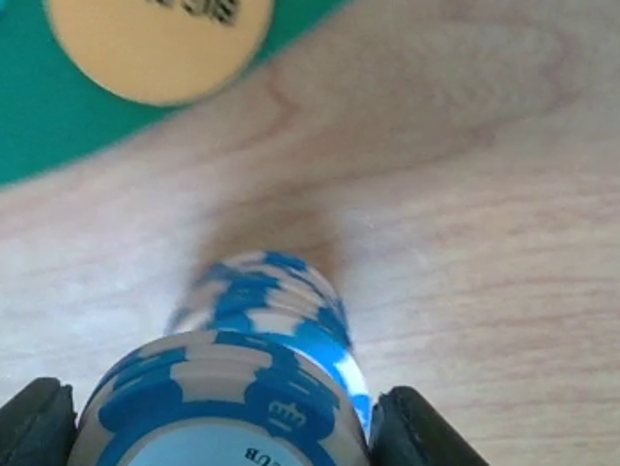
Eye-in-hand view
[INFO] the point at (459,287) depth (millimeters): 169
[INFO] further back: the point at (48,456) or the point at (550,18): point at (550,18)
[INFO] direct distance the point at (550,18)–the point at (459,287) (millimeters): 63
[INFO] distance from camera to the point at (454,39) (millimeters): 152
